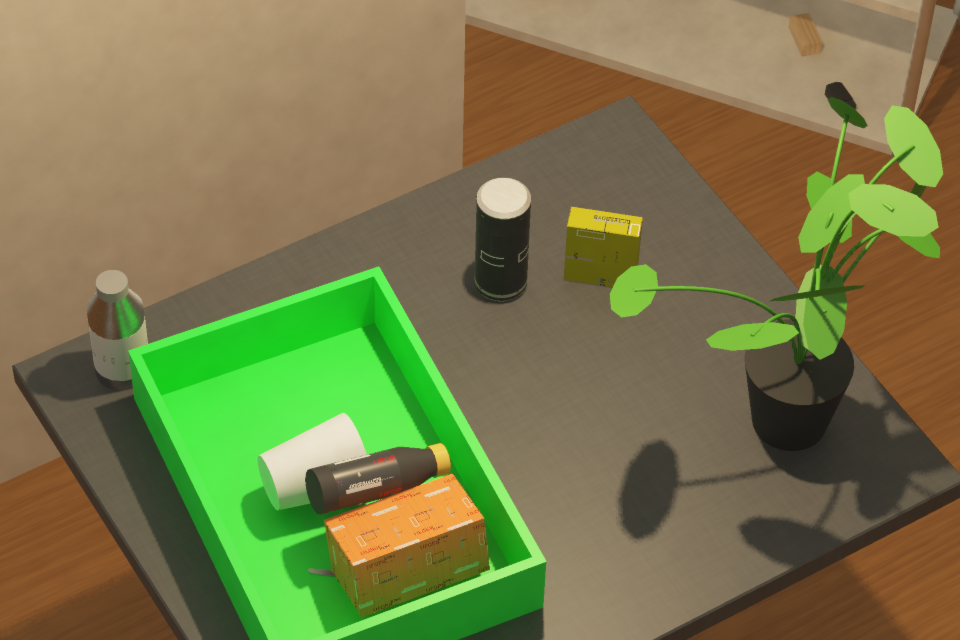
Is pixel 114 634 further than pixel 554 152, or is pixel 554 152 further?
pixel 114 634

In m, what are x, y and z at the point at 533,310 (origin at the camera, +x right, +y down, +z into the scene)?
(0.054, -0.009, 2.858)

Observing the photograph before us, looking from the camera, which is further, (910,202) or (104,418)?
(104,418)

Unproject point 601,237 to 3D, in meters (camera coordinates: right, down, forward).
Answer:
(0.120, -0.082, 2.823)

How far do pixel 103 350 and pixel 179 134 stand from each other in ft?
1.883

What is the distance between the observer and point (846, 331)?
3.717 m

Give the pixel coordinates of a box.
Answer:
(600, 246)

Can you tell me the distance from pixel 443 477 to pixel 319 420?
17.7 cm

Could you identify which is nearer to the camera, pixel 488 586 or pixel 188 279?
pixel 488 586

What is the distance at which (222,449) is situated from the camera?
2.739 m

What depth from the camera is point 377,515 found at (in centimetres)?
260.9

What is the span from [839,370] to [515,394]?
1.049ft

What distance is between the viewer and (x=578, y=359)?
282.0cm

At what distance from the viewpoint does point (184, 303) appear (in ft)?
9.369

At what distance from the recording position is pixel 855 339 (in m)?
3.709

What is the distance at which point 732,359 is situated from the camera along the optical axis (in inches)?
111.16

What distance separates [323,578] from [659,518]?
0.323m

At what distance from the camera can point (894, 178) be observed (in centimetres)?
388.7
